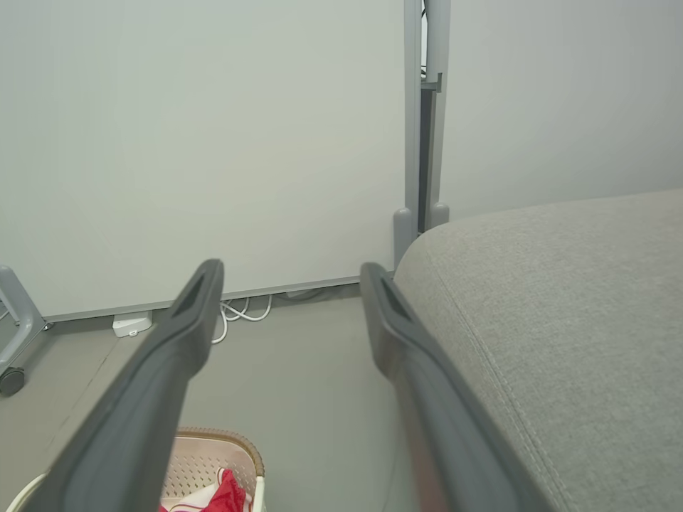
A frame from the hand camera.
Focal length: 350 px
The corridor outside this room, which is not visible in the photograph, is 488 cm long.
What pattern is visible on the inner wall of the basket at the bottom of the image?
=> The inner wall of the basket is covered with a pattern of small dots or perforations.
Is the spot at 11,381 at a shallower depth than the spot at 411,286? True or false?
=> false
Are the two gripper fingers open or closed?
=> The gripper fingers are open, with a clear gap between them.
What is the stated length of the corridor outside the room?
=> 488 cm
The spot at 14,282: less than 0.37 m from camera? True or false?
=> false
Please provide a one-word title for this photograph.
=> Gripper
